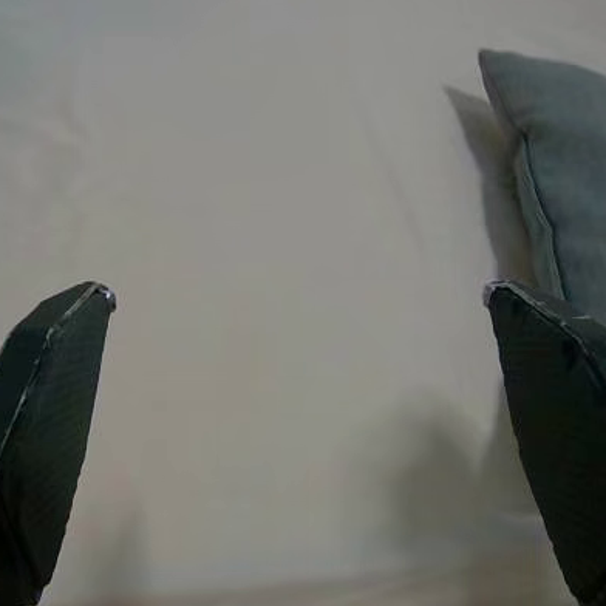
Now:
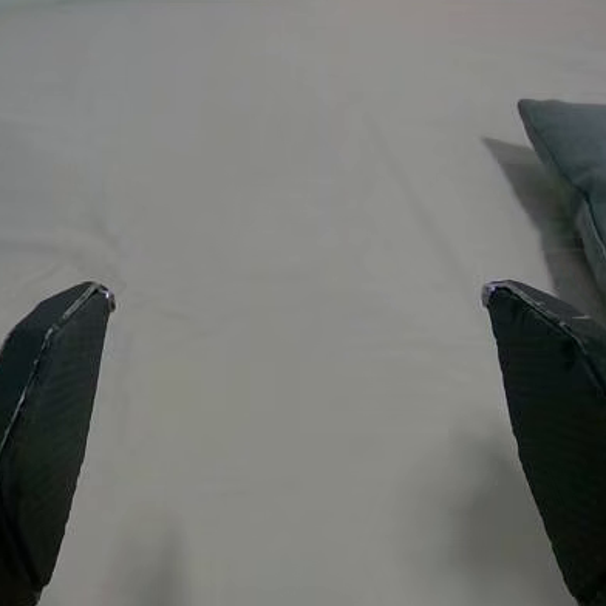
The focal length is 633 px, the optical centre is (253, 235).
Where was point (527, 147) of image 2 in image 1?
[482, 97]
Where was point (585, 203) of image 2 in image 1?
[523, 144]
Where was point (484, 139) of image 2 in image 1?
[445, 88]
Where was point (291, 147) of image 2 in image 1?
[262, 71]
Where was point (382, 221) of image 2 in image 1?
[337, 145]
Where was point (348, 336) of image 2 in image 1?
[290, 236]
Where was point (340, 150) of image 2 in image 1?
[308, 80]
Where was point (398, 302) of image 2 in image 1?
[340, 214]
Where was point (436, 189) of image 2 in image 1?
[393, 124]
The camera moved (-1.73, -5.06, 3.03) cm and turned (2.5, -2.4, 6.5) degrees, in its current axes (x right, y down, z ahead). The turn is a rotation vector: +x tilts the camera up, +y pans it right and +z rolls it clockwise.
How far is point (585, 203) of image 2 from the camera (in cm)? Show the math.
Match in image 1: (523, 144)
Lens distortion: small
Corrected for the turn = (523, 144) rotated by (-2.5, 2.4, -6.5) degrees = (542, 139)
Shift in y = 139 - 203 = -64 px
Pixels from centre = 139 - 235 = -96 px
Depth = (focal length × move down - pixels from centre × move ahead) / shift = (633 × (-5.06) - (-96) × 3.03) / (-64) = (-3202.98 - (-290.88)) / (-64) = -2912.1 / (-64) = 45.5 cm
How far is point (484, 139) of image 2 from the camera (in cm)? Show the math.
Match in image 1: (445, 88)
Lens distortion: small
Corrected for the turn = (445, 88) rotated by (-2.5, 2.4, -6.5) degrees = (456, 93)
Shift in y = 93 - 139 = -46 px
Pixels from centre = 93 - 235 = -142 px
Depth = (focal length × move down - pixels from centre × move ahead) / shift = (633 × (-5.06) - (-142) × 3.03) / (-46) = (-3202.98 - (-430.26)) / (-46) = -2772.72 / (-46) = 60.3 cm
